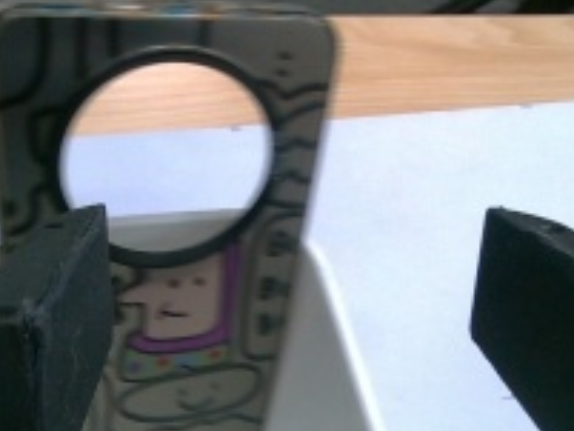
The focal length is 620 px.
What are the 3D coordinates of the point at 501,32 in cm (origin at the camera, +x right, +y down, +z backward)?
(16.1, -13.9, -49.3)

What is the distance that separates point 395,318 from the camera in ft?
0.980

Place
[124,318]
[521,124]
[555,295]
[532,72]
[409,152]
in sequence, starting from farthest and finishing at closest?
[532,72] → [521,124] → [409,152] → [124,318] → [555,295]

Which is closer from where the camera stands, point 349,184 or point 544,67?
point 349,184

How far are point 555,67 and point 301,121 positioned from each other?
0.402m

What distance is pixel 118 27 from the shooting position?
12.5 centimetres

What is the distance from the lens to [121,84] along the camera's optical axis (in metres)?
0.343

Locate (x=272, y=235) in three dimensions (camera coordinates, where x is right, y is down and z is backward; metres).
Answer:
(-0.004, 0.005, -0.167)

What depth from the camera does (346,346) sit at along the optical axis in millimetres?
168

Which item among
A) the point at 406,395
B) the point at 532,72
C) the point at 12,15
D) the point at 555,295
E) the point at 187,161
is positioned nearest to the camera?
the point at 555,295

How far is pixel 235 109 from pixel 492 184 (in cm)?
15.4

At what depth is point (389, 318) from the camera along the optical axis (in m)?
0.298

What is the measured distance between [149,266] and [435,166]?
241mm

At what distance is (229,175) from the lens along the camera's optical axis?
1.017 feet

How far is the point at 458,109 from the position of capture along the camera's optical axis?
429mm

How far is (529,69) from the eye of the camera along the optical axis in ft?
1.567

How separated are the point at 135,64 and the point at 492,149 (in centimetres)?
29.9

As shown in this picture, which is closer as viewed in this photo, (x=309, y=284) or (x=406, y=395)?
(x=309, y=284)

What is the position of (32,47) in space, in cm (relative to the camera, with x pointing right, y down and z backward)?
(-5.1, -3.4, -12.0)

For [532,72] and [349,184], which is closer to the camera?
[349,184]

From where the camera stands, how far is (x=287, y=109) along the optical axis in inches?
5.86

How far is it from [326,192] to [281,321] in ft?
0.488
